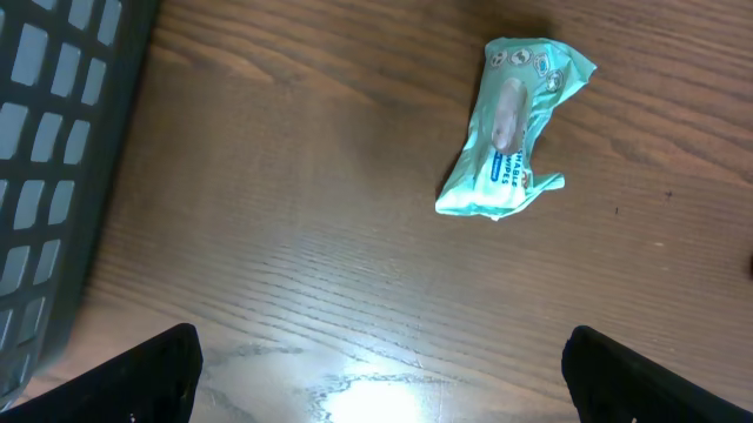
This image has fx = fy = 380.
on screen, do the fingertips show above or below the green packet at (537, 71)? The fingertips appear below the green packet at (537, 71) in the photo.
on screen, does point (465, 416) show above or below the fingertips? In the photo, point (465, 416) is below the fingertips.
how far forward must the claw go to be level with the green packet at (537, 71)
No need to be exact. It's 17 centimetres.
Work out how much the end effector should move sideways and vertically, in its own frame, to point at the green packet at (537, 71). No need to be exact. Go 9 centimetres right and 5 centimetres up.
